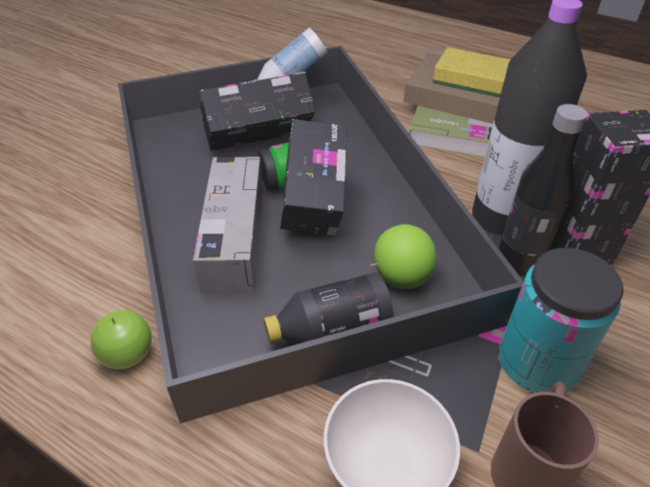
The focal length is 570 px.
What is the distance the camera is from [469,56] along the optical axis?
3.162ft

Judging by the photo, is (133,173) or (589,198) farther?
(133,173)

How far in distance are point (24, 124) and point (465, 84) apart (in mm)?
768

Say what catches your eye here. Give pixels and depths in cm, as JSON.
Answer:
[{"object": "bottle", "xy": [543, 193], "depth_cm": 65.4}, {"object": "jar", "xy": [559, 319], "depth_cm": 54.2}, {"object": "box", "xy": [314, 178], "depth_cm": 73.3}]

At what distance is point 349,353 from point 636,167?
14.73 inches

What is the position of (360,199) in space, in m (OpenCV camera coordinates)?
(0.052, -0.066, 0.852)

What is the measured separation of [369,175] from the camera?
891mm

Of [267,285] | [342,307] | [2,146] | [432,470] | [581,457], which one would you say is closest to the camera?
[581,457]

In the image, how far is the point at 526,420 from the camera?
55.7 centimetres

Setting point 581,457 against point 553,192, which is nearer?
point 581,457

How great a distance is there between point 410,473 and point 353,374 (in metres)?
0.123

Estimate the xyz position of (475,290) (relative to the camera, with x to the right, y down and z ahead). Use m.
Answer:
(0.191, 0.060, 0.731)

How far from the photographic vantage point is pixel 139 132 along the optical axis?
0.971m

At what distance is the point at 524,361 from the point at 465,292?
141 mm

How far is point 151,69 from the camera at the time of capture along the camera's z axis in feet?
3.702

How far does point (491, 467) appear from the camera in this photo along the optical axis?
0.574 m

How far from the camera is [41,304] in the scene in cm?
71.8

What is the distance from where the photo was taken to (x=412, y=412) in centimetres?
59.4
